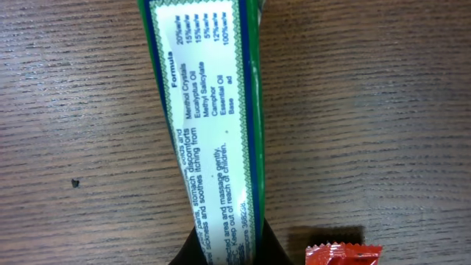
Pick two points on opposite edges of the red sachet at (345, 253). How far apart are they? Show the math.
Real span ≈ 3.3 cm
Edges: (305, 253), (380, 253)
Span in the image = 380 - 305 = 75 px
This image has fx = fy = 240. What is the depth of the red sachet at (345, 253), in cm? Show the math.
Distance = focal length · real span / span in the image = 240 · 3.3 / 75 = 10.6 cm
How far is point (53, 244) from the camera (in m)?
0.10
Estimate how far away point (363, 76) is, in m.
0.09
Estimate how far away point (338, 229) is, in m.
0.11
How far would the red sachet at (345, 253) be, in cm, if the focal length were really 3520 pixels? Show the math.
Distance = focal length · real span / span in the image = 3520 · 3.3 / 75 = 154.9 cm
